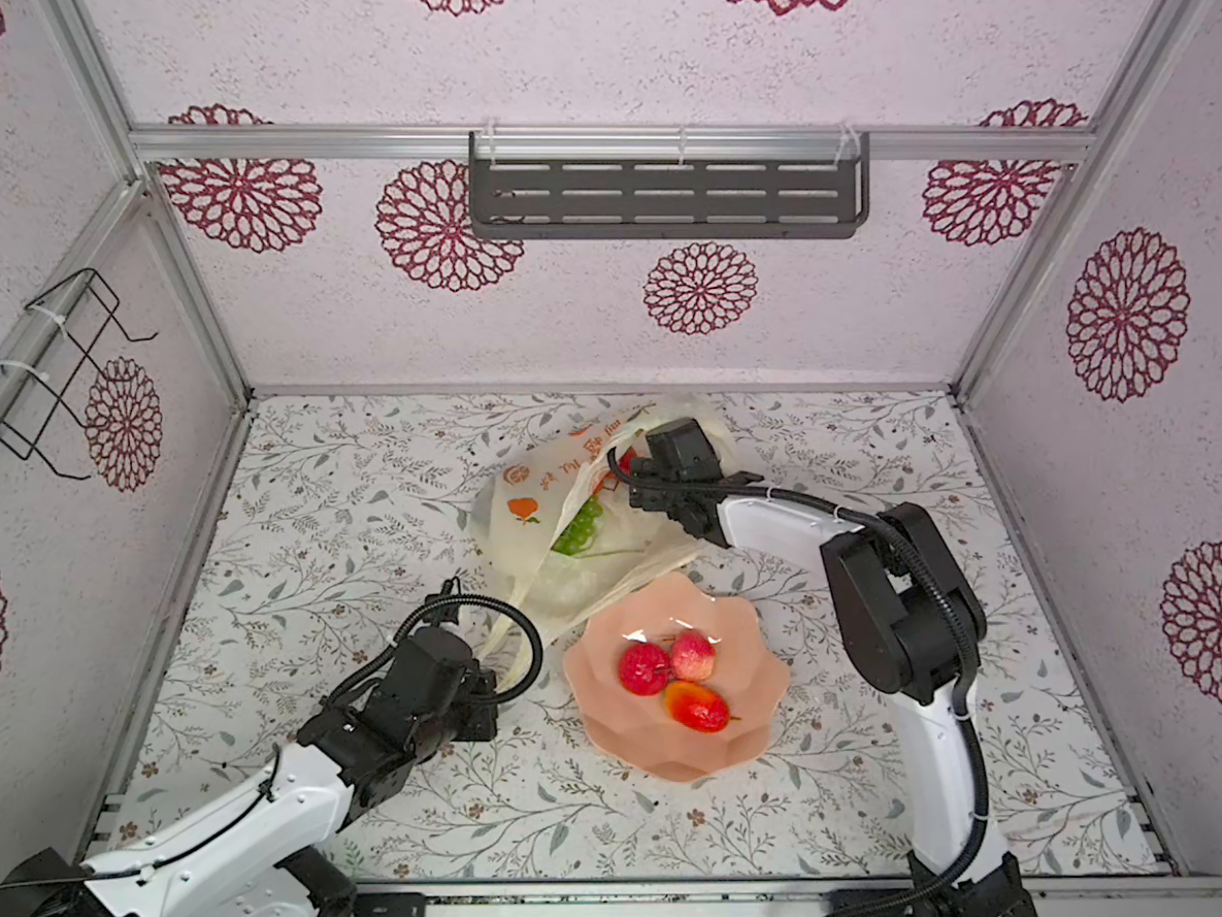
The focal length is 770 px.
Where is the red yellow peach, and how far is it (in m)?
(695, 656), 0.885 m
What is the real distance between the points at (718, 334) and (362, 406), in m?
0.58
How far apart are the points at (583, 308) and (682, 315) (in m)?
0.15
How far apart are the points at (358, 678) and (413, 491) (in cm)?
46.6
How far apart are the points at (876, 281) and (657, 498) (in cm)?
48.9
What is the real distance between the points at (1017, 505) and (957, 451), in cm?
12.2
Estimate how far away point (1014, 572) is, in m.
1.03
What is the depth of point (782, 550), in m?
0.71
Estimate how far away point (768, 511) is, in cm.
71.9
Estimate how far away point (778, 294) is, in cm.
115.5
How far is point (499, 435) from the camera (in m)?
1.18
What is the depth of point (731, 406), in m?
1.22
